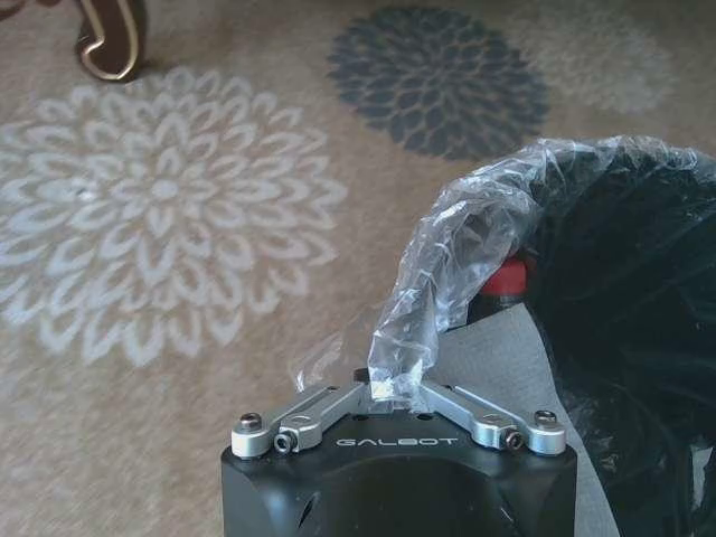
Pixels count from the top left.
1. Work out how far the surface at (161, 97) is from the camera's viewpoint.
614 mm
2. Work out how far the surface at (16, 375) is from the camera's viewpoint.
426 mm
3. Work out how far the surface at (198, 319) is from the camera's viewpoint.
480 mm
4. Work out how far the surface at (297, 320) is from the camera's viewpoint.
497 mm
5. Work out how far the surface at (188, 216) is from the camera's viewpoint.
535 mm
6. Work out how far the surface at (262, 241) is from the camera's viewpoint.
536 mm
